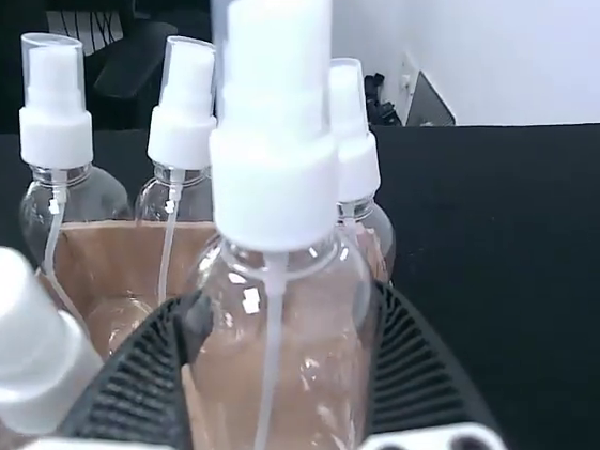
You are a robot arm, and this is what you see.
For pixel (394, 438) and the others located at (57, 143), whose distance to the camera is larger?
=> the others located at (57, 143)
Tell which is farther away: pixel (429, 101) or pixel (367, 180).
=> pixel (429, 101)
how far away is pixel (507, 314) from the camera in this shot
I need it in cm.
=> 27.1 cm
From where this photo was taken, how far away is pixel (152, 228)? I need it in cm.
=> 20.6 cm
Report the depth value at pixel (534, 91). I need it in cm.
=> 79.4 cm
